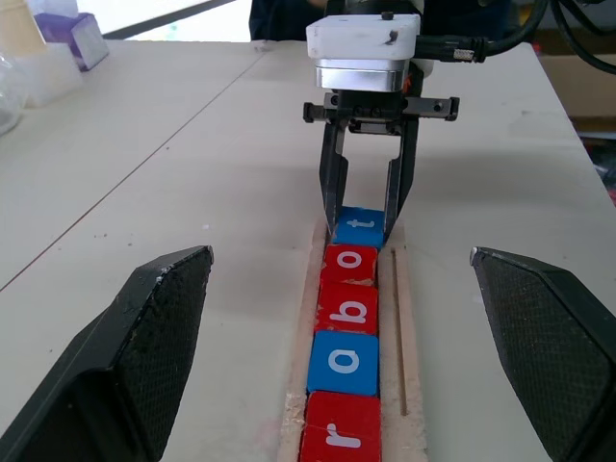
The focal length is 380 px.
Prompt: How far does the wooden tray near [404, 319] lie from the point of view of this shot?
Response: 19.4 cm or so.

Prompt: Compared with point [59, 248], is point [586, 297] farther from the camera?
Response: No.

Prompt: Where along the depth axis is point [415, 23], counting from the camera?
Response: Its depth is about 15.3 cm.

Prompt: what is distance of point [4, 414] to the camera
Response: I'd say 16.6 cm.

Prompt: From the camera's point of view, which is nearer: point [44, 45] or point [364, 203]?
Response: Point [364, 203] sits closer.

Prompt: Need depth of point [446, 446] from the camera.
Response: Close to 15.1 cm.

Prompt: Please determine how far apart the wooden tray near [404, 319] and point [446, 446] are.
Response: That's roughly 6.0 cm.

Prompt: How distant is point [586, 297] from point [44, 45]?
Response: Roughly 57.5 cm in a straight line.

